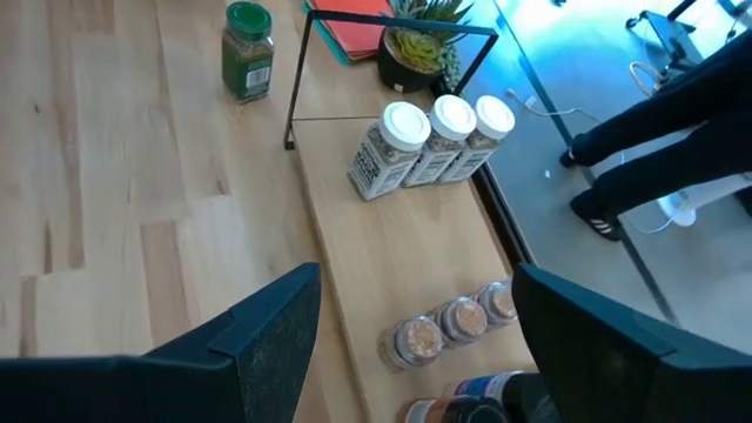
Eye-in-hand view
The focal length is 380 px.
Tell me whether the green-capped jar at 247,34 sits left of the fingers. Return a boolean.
true
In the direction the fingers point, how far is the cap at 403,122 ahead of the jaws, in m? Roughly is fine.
The cap at 403,122: 0.24 metres.
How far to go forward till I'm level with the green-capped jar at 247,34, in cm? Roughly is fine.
It's 32 centimetres.
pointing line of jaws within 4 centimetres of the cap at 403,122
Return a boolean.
true
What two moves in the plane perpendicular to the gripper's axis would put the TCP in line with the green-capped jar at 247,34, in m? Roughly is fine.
The gripper should go 0.15 metres left and 0.09 metres up.
